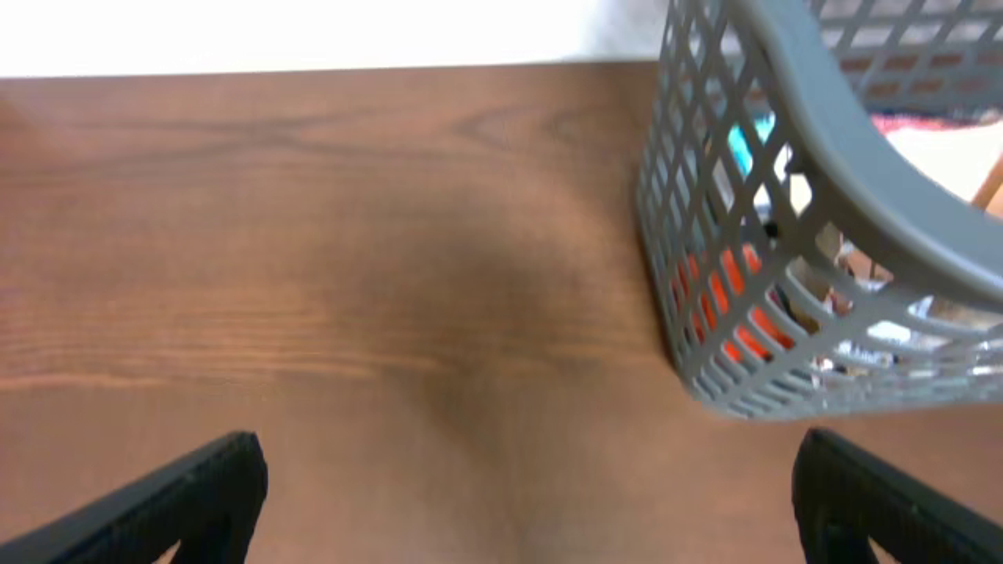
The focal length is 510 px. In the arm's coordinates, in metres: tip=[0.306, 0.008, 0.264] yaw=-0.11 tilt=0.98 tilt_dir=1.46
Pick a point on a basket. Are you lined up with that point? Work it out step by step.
Basket: pixel (826, 268)
Spot straight below the gripper: (496, 540)
Error right in the image ≈ 0.113 m
Error up in the image ≈ 0.076 m
Image right, in the arm's axes = (cos(yaw), sin(yaw)) = (cos(-0.11), sin(-0.11)) = (0.994, -0.110)
Image up, in the arm's axes = (-sin(yaw), cos(yaw)) = (0.110, 0.994)
Move = error right * image right + error up * image up = 0.113 * (0.994, -0.110) + 0.076 * (0.110, 0.994) = (0.121, 0.063) m
New position = tip + move = (0.306, 0.008) + (0.121, 0.063) = (0.427, 0.071) m
Length of the move = sqrt(0.121^2 + 0.063^2) = 0.136 m
Lined up (within 0.02 m)? 0.136 >= 0.02, so no
